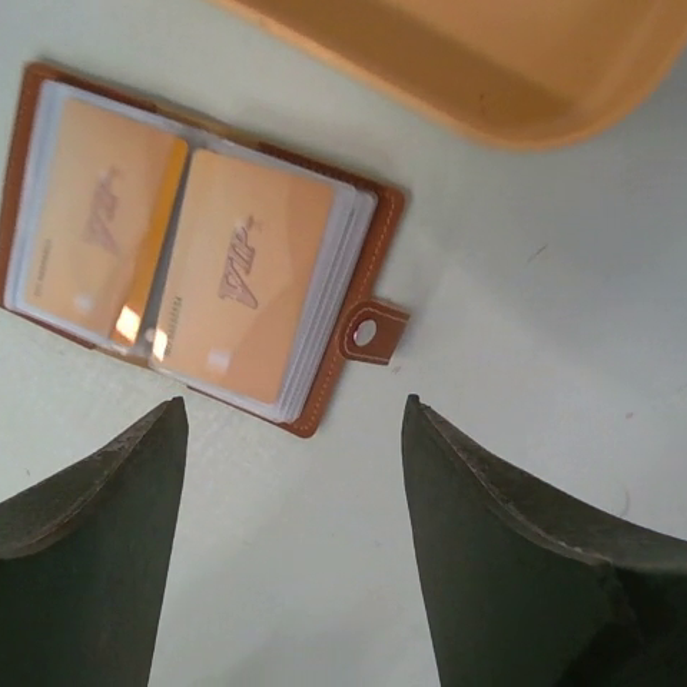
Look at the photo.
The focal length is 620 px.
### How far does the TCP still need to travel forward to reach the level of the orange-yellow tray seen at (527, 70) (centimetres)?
11.8 cm

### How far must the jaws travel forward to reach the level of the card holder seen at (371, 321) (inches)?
2.8 in

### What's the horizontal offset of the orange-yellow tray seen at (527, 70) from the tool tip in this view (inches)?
right 3.1 in

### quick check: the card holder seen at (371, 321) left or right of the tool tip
right

